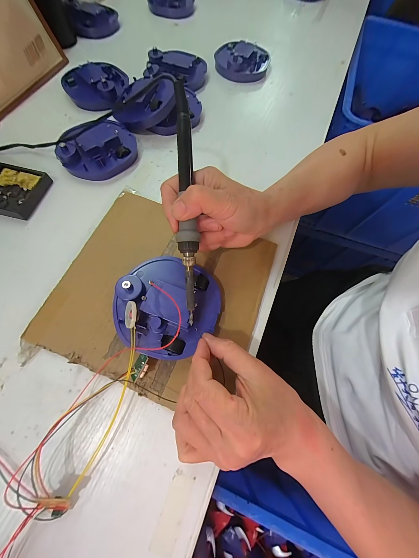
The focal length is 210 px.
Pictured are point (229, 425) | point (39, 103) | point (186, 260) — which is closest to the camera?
point (229, 425)

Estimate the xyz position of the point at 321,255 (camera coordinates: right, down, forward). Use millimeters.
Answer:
(444, -95, 821)

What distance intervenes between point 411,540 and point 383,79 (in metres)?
1.082

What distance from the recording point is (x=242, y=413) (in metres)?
0.143

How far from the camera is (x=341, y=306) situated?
1.039 feet

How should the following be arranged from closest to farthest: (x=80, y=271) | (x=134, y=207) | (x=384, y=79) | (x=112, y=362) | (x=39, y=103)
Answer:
(x=112, y=362) → (x=80, y=271) → (x=134, y=207) → (x=39, y=103) → (x=384, y=79)

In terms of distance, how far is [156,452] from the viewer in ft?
0.635

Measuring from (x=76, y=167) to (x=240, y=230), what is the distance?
25.8cm

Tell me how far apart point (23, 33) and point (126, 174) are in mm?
296

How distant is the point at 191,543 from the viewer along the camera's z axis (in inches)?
6.79

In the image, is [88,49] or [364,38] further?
[364,38]

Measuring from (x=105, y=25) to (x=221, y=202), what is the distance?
1.867 feet

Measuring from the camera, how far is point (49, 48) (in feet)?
1.238

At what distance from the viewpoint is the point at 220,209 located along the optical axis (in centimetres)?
18.0

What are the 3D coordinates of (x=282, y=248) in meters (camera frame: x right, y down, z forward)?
(0.097, -0.041, 0.278)

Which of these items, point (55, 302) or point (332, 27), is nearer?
point (55, 302)

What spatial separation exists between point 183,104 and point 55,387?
0.295m

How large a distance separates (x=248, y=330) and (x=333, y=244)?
70.3 cm

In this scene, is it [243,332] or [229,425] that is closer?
[229,425]

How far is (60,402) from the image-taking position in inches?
8.03

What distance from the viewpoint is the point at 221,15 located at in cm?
59.7

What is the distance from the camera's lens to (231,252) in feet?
0.863

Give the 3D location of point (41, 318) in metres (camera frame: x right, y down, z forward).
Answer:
(-0.183, 0.043, 0.225)
